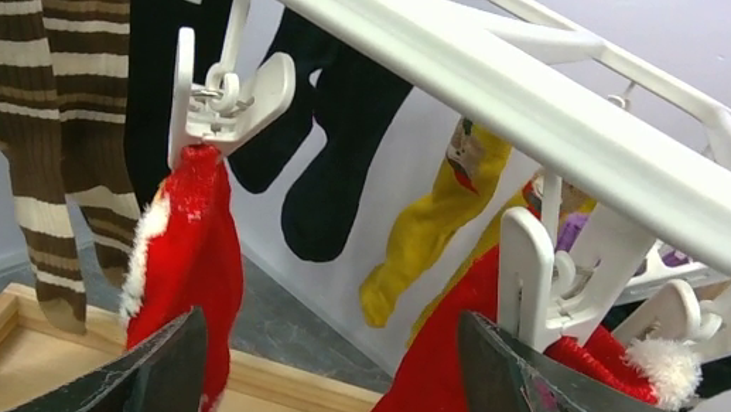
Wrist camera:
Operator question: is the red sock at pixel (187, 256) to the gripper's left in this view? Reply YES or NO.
YES
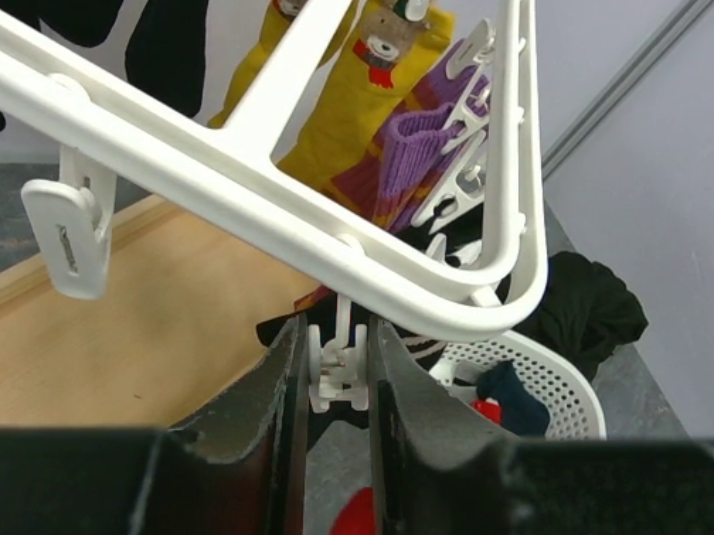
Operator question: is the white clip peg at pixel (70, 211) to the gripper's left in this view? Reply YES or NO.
YES
